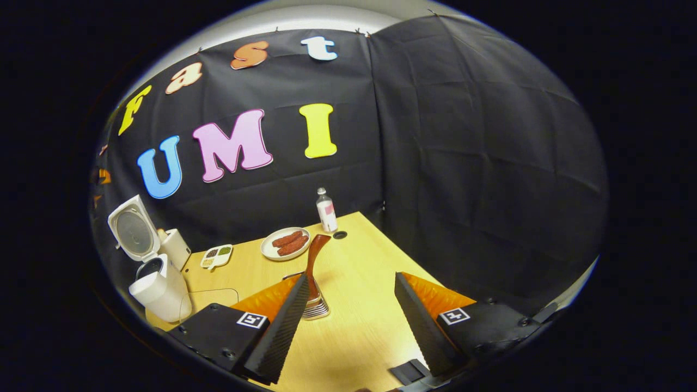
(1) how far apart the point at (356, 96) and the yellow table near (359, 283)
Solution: 0.996 metres
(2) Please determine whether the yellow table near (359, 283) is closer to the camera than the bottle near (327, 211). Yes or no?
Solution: Yes
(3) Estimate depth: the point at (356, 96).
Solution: 0.821 metres
